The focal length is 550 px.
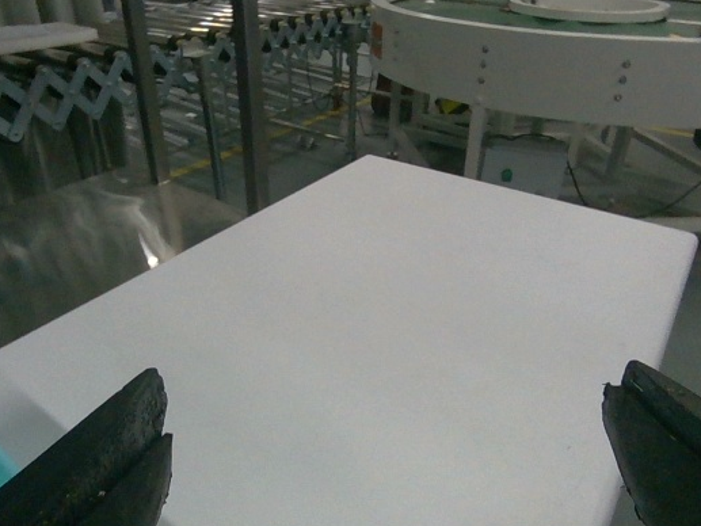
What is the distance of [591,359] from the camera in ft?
1.603

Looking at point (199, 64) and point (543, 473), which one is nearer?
point (543, 473)

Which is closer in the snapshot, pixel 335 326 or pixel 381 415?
pixel 381 415

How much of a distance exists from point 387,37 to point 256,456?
1.761 meters

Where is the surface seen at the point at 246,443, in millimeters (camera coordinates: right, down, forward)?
(-77, 134, 405)

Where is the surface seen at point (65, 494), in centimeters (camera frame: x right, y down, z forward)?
(-3.6, 3.0, 7.0)

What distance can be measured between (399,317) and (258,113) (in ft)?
2.382

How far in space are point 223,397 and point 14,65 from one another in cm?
129.2

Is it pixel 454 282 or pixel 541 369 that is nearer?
pixel 541 369

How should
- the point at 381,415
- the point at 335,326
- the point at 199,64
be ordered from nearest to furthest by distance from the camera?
the point at 381,415 → the point at 335,326 → the point at 199,64

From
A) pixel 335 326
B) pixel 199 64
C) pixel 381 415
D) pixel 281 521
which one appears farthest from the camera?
pixel 199 64

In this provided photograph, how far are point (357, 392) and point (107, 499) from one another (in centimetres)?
38.2

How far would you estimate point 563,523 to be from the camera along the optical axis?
0.352m

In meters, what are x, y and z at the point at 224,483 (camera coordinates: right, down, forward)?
(-0.086, 0.151, 0.375)

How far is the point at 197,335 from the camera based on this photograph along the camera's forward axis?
513 mm

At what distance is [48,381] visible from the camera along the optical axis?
457 millimetres

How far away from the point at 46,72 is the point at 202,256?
104.3cm

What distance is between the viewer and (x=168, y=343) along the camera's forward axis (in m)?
0.502

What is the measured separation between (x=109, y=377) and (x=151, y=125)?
1.029 m

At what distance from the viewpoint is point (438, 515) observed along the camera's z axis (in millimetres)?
357

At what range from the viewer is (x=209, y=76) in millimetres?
1725

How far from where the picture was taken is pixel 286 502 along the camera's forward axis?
36.4 cm

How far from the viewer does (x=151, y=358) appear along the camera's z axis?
0.483 m
